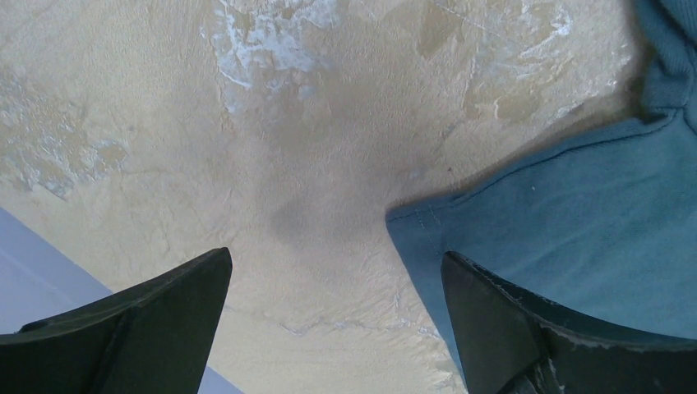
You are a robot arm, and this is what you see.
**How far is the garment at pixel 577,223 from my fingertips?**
9.6cm.

